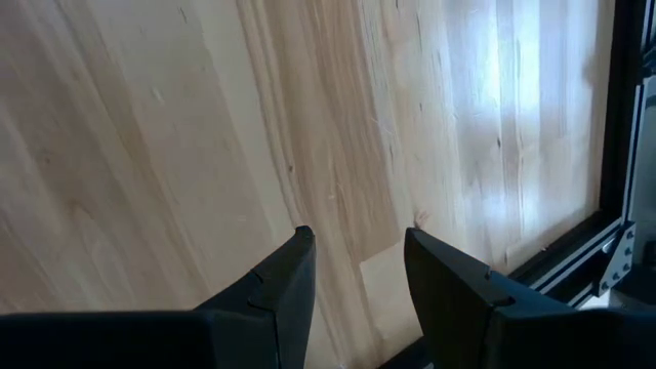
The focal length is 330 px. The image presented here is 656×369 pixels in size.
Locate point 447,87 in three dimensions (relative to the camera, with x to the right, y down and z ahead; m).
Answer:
(0.070, -0.060, 0.205)

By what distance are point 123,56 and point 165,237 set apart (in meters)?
0.08

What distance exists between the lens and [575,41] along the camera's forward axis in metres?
0.26

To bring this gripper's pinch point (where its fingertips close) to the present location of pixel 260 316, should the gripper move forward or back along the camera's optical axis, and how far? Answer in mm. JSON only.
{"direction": "back", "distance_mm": 55}

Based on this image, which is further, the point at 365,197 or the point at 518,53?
the point at 518,53

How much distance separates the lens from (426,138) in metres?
0.21

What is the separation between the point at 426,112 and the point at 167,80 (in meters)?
0.14

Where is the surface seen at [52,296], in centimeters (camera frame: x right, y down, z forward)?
(-11.3, 4.5, 13.2)

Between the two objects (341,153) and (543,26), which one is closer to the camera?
(341,153)

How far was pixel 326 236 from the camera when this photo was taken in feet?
0.62

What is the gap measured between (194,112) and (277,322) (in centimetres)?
11.2

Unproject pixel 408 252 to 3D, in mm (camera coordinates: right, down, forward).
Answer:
(22, 20, 100)

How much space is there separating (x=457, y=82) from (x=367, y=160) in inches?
3.14

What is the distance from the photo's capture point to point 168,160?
5.54 inches

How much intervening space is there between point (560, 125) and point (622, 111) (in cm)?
7.5

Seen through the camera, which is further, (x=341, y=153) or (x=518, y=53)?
(x=518, y=53)

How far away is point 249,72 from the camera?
0.485 feet

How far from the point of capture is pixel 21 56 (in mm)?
112

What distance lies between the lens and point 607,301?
1.211 feet

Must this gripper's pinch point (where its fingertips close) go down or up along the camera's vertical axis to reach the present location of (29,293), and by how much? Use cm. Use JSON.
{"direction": "down", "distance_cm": 2.4}

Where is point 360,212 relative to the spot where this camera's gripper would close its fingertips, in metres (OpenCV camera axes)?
(0.005, -0.002, 0.087)

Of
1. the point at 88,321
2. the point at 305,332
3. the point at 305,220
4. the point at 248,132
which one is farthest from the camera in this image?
the point at 305,220

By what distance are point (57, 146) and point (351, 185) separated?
0.430 ft

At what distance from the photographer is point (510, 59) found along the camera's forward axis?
0.23 metres

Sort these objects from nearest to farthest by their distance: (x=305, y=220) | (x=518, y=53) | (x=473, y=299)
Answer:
(x=473, y=299) → (x=305, y=220) → (x=518, y=53)

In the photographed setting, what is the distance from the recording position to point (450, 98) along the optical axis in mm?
209

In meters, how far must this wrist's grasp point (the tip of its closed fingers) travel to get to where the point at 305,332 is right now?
0.04
